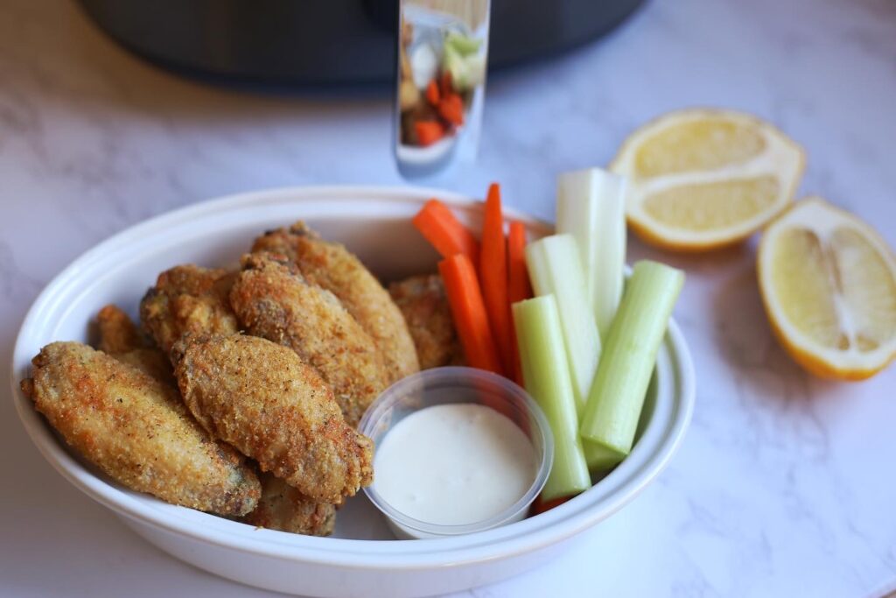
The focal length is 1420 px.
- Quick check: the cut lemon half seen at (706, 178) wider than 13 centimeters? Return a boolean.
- False
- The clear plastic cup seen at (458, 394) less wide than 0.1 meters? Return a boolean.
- True
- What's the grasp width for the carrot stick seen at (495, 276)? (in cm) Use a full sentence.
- A grasp on the carrot stick seen at (495, 276) requires a jaw opening of about 1.0 centimeters.
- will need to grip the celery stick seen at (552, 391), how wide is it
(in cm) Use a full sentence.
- The estimated width of the celery stick seen at (552, 391) is 1.5 centimeters.
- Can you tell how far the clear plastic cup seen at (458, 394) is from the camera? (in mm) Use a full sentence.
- The depth of the clear plastic cup seen at (458, 394) is 530 millimeters.
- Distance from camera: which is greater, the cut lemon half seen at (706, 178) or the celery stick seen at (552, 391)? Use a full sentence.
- Given the cut lemon half seen at (706, 178) and the celery stick seen at (552, 391), the farther one from the lens is the cut lemon half.
